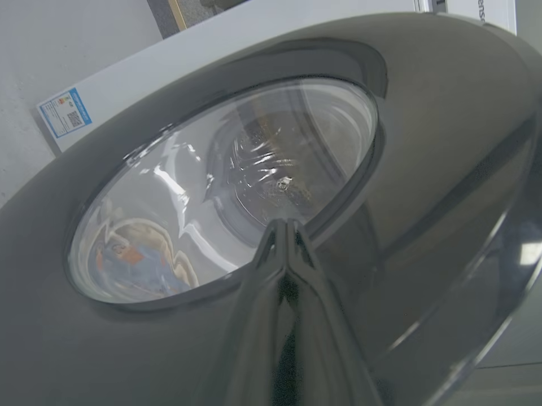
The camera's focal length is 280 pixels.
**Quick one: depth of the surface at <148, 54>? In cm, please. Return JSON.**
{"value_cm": 43.2}

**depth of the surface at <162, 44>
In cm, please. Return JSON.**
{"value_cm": 42.0}

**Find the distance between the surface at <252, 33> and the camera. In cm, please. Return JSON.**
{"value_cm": 37.8}

